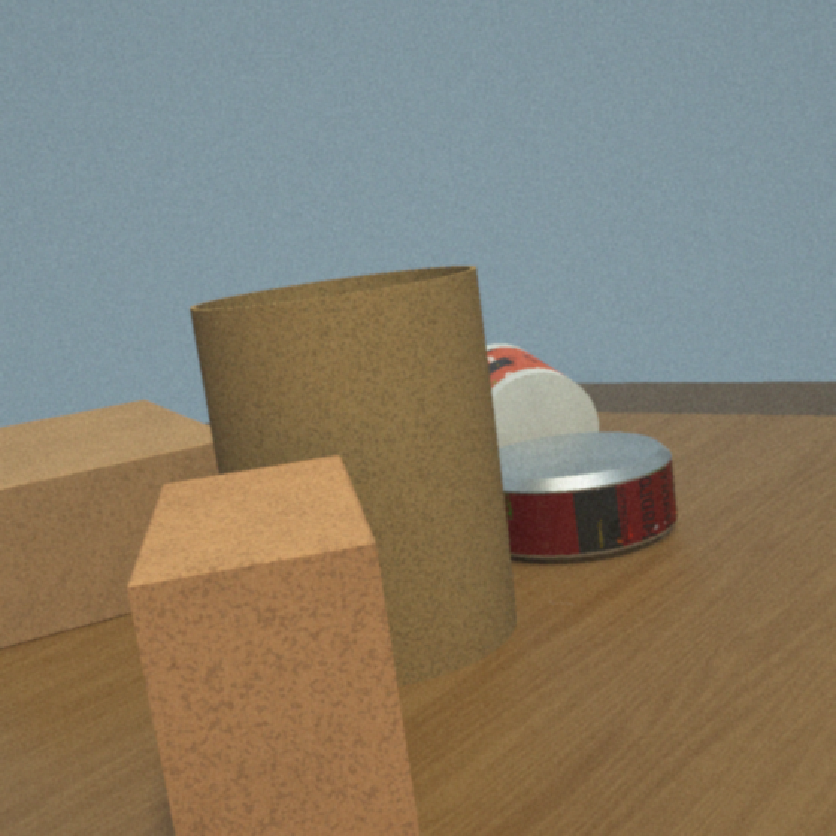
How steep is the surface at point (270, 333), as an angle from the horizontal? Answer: 90 degrees
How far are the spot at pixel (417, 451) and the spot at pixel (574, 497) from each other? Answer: 11.0 cm
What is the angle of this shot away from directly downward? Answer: 79 degrees
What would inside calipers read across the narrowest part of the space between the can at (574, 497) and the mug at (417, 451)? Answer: 2.7 cm
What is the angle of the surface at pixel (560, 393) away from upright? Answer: 0 degrees
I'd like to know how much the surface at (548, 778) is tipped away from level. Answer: 0 degrees
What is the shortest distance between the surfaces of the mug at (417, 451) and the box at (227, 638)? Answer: 1.5 cm
